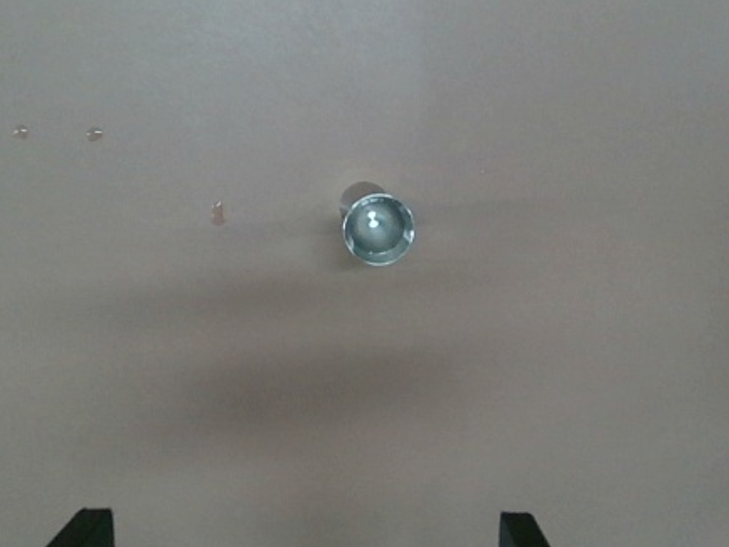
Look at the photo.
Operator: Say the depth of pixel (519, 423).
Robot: 61.5 centimetres or so.
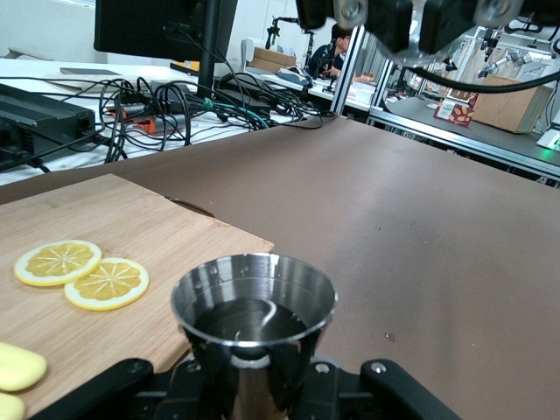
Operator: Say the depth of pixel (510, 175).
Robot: 109.4 centimetres or so.
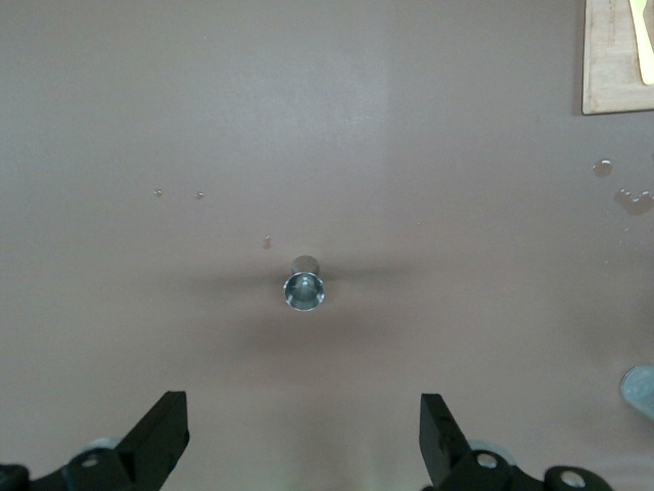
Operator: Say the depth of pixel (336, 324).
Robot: 60.6 centimetres or so.
